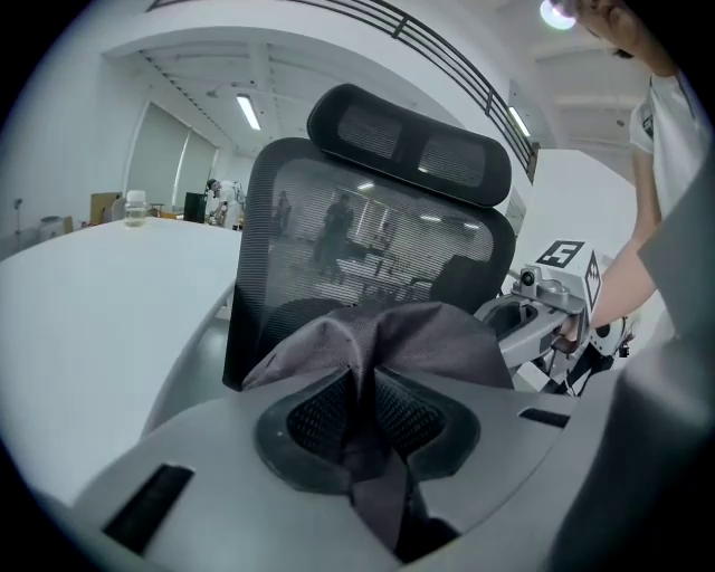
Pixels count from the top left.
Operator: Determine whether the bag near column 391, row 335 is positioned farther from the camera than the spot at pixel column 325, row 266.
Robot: nope
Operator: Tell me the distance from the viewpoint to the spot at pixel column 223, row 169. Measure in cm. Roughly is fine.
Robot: 367 cm
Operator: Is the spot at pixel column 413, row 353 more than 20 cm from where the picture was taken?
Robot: nope
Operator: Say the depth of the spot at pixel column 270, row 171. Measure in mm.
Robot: 236 mm
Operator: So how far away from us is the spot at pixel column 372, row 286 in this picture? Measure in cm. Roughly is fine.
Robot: 29 cm
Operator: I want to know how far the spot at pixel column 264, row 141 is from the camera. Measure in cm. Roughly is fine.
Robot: 321 cm
